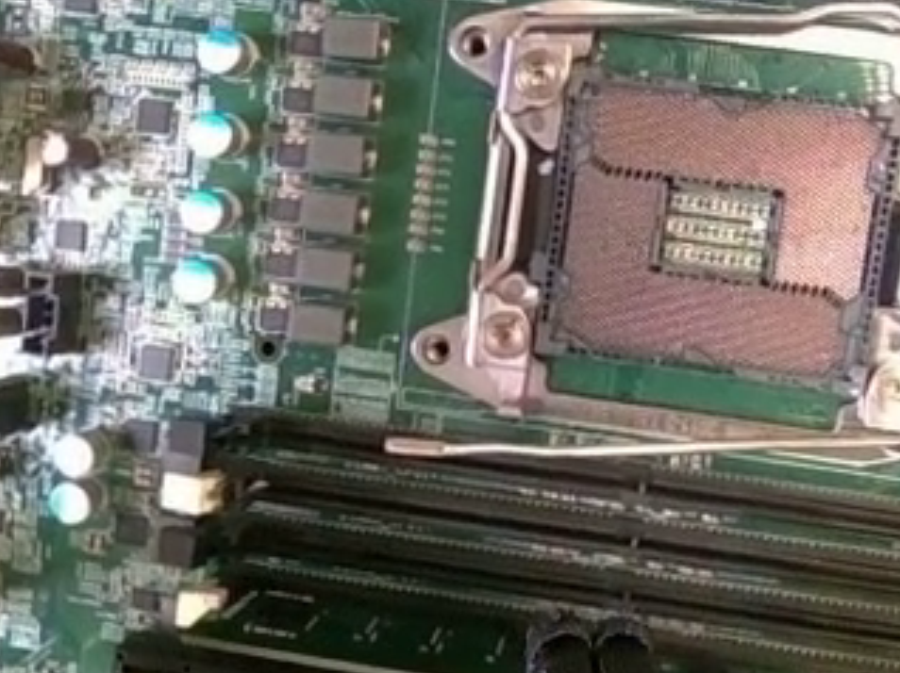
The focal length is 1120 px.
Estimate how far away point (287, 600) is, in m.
0.203
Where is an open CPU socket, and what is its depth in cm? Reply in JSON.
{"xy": [711, 219], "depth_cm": 19.8}
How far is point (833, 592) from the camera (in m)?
0.200
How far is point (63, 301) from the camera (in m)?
0.205
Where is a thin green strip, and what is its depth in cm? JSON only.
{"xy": [431, 631], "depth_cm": 19.7}
